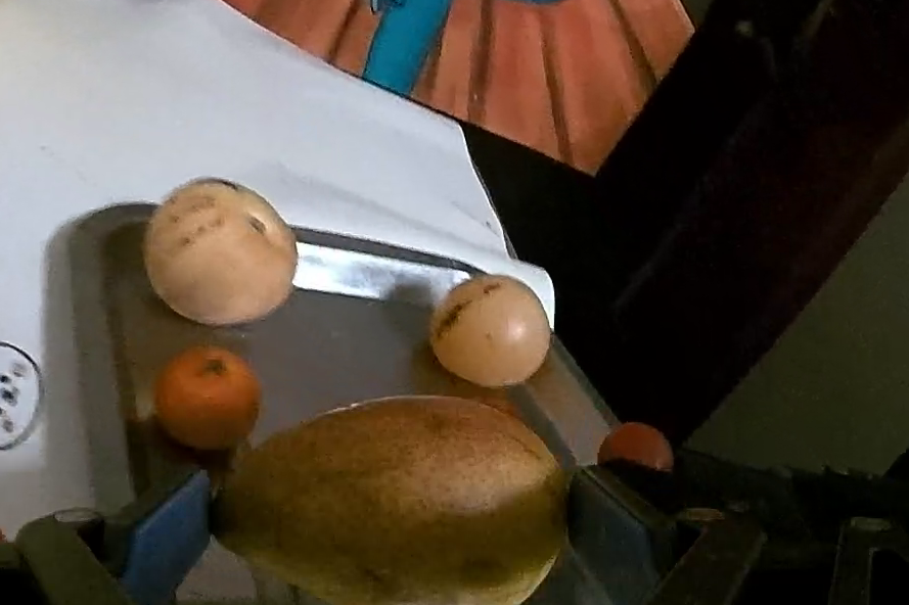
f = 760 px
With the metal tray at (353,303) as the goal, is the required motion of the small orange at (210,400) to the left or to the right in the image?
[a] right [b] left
a
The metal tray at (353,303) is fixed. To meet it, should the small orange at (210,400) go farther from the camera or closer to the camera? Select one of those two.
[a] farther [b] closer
a
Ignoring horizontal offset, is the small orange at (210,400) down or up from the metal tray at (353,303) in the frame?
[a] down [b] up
a
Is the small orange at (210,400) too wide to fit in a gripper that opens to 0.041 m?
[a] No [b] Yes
a
